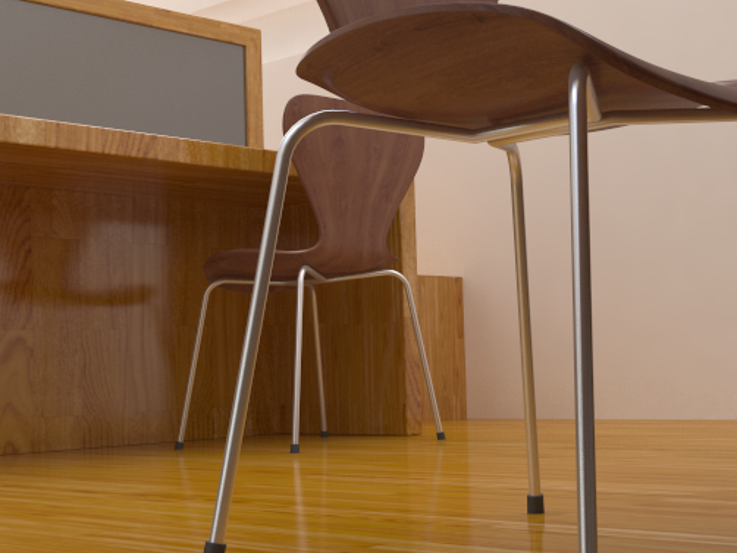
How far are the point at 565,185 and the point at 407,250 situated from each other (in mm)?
786

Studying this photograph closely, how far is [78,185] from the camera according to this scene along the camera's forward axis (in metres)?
2.78

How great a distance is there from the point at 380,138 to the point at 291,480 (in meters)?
1.02

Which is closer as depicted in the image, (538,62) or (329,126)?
(538,62)

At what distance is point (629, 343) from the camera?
3.40 meters

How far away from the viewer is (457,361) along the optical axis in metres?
3.78

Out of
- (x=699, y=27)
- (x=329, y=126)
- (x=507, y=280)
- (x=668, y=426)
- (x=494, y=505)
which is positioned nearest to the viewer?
(x=494, y=505)

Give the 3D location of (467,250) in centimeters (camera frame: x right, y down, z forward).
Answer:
(29, -8, 381)

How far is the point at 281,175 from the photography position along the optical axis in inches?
41.4

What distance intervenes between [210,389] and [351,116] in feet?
6.88

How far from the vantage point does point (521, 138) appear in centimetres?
109

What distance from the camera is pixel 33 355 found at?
2777mm

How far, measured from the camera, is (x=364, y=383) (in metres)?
3.01

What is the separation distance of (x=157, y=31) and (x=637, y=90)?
229cm

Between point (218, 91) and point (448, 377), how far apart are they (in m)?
1.08

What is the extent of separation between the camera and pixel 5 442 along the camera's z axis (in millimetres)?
2717

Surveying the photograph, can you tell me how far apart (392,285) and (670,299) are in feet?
2.64

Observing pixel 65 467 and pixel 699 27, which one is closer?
pixel 65 467

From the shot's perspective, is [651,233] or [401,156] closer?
[401,156]

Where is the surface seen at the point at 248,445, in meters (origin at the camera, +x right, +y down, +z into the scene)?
(-0.25, 0.36, 2.76)

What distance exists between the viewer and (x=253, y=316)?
1038 millimetres

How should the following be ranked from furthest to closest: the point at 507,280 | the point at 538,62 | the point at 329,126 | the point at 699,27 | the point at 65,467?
the point at 507,280 > the point at 699,27 > the point at 329,126 > the point at 65,467 > the point at 538,62

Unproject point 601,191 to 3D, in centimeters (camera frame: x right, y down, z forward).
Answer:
(63, -23, 348)
